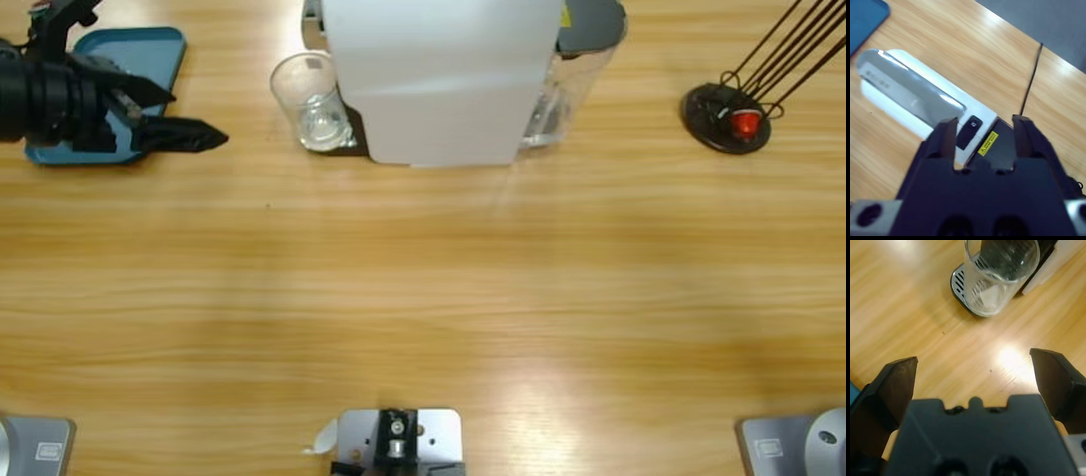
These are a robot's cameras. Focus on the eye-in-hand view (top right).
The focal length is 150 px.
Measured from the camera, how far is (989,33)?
1.510 ft

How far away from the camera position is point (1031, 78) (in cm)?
43.2

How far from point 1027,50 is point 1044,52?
57 millimetres

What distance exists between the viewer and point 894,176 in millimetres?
405

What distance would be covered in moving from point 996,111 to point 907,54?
0.866 feet

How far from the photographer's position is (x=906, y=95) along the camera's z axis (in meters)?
0.21

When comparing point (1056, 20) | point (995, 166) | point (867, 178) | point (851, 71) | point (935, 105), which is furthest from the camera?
point (1056, 20)

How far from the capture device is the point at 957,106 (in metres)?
0.21

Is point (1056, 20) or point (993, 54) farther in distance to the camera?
point (1056, 20)

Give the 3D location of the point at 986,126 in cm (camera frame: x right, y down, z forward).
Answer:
(2.6, 1.1, 19.8)

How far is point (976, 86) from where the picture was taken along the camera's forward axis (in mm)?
436

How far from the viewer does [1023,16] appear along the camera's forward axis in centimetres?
131.1

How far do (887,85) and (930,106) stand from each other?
6.7 cm

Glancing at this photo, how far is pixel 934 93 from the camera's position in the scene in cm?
21.1

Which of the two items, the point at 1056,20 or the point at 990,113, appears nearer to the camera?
the point at 990,113

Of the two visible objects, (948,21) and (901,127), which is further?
(948,21)

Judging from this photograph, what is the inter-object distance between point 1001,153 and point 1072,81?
0.37 metres

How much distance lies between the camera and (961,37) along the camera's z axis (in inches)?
18.15

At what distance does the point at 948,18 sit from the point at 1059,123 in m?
0.46

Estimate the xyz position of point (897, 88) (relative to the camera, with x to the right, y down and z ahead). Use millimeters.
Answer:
(-95, -40, 213)

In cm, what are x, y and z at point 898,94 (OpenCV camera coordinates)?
(-9.5, -3.2, 21.2)

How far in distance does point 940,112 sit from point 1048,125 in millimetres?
341

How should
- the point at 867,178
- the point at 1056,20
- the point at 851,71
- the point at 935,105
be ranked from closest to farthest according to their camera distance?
the point at 935,105 → the point at 867,178 → the point at 851,71 → the point at 1056,20
